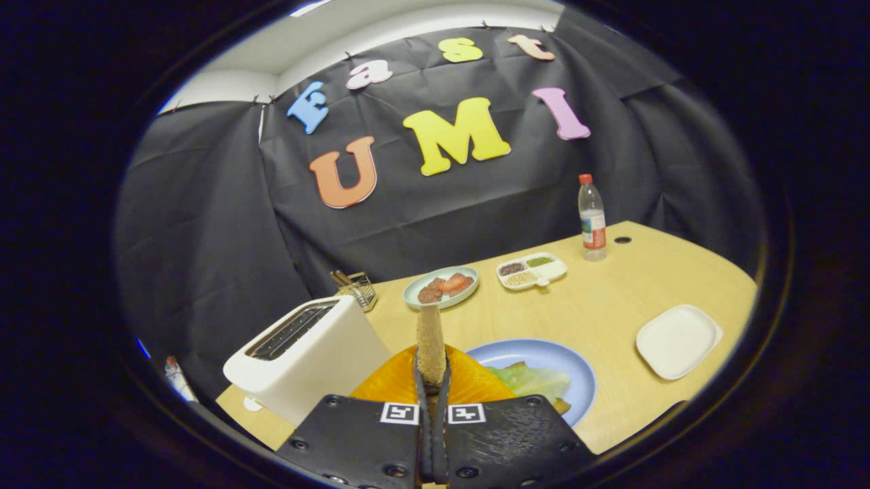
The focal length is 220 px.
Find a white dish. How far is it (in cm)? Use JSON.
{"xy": [442, 274], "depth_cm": 64.0}
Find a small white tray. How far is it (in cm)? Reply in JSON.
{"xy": [551, 270], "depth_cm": 47.1}
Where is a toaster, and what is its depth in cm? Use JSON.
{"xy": [318, 352], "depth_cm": 15.9}
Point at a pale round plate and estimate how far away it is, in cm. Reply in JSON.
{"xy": [542, 354], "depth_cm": 23.3}
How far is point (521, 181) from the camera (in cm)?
75.4
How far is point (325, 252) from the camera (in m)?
0.91
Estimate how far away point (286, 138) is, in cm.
77.6
